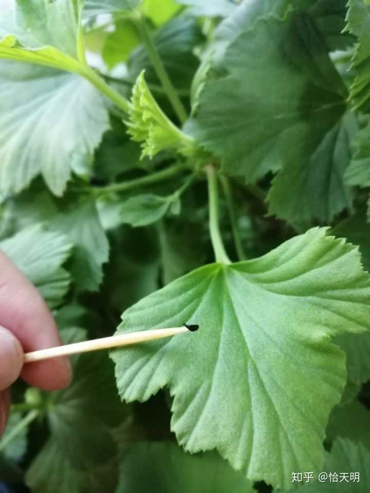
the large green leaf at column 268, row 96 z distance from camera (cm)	20.0
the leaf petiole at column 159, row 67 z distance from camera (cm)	22.6
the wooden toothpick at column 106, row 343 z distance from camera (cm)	17.3
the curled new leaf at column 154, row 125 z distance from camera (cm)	19.9
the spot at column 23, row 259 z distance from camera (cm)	22.6
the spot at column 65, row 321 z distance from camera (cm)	24.3
